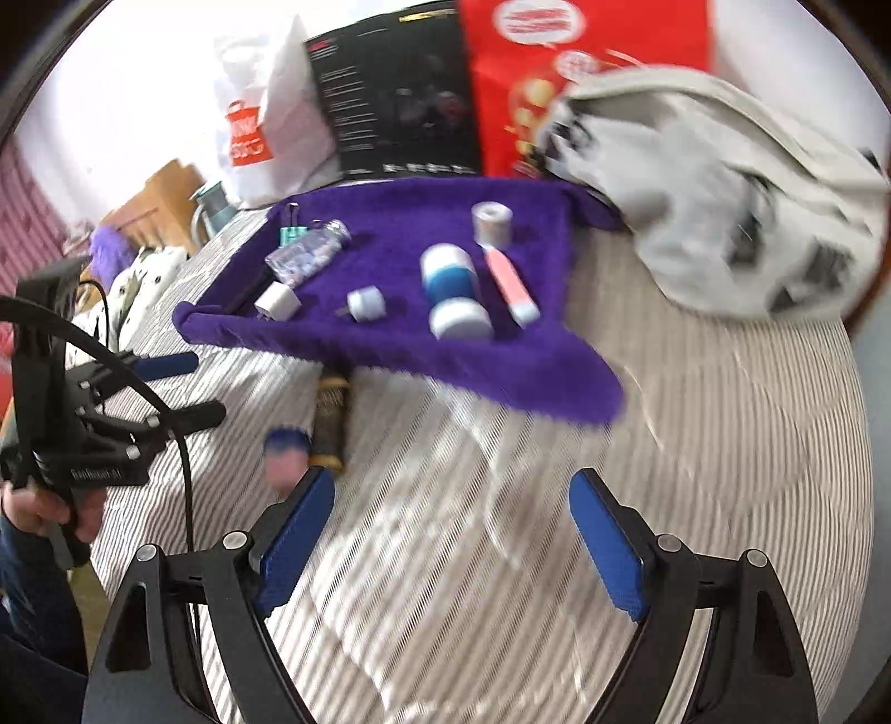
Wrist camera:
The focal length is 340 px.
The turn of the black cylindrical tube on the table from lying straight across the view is 88°.
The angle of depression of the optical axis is 54°.
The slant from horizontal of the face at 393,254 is 1°.
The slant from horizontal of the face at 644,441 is 0°.
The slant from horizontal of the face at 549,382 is 64°.
